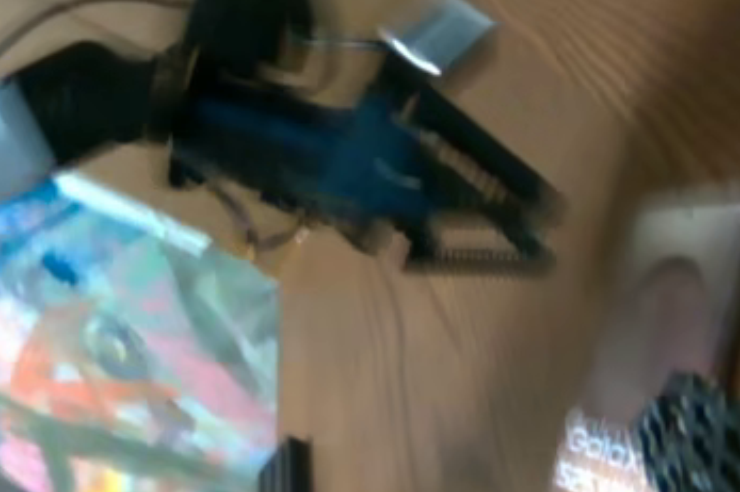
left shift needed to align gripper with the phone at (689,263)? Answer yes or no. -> no
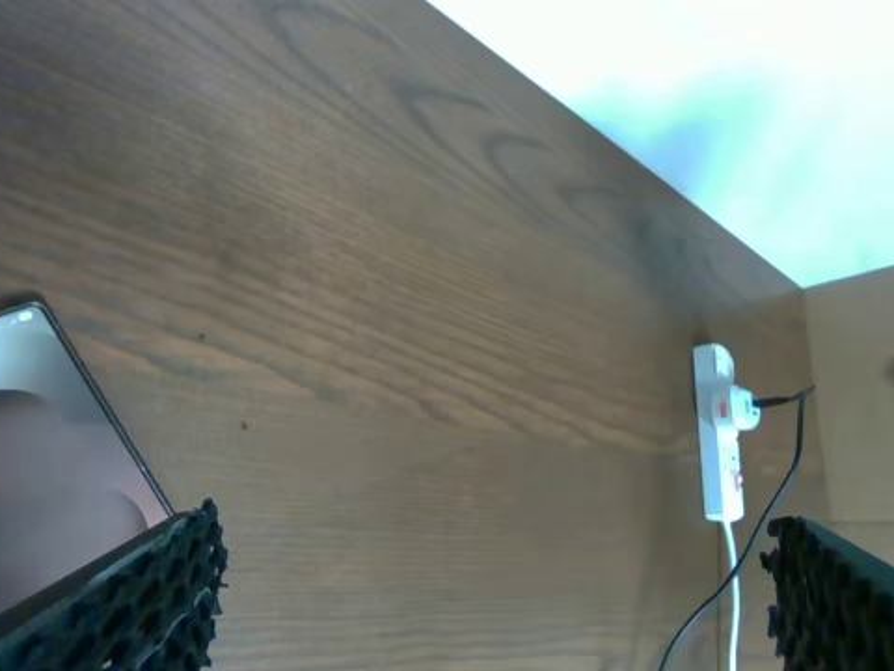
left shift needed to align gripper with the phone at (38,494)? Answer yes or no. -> yes
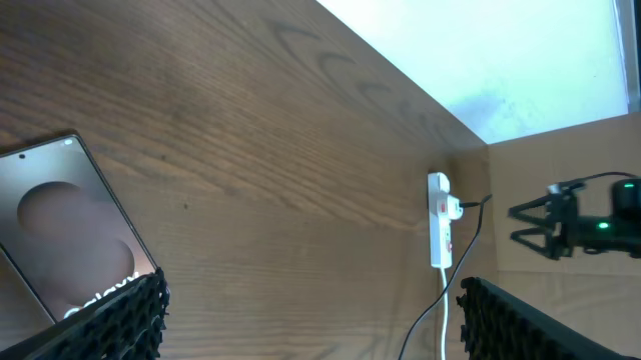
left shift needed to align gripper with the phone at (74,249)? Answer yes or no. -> yes
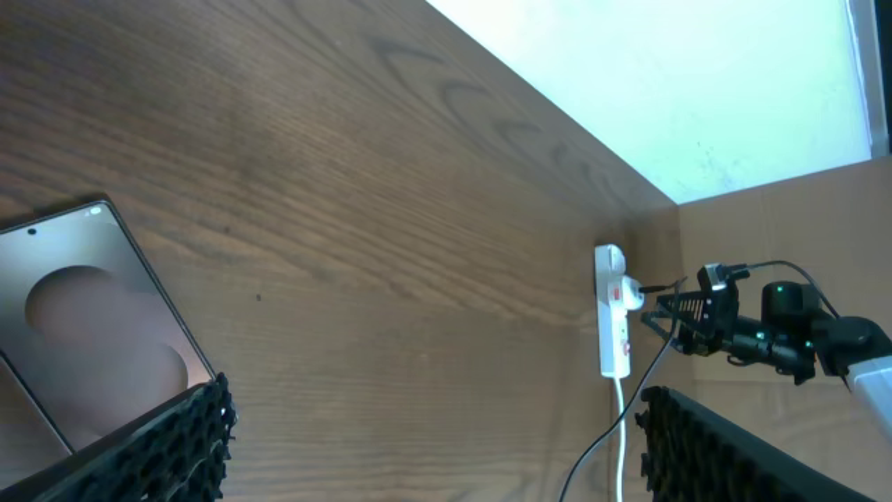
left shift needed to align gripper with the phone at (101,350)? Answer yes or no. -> yes
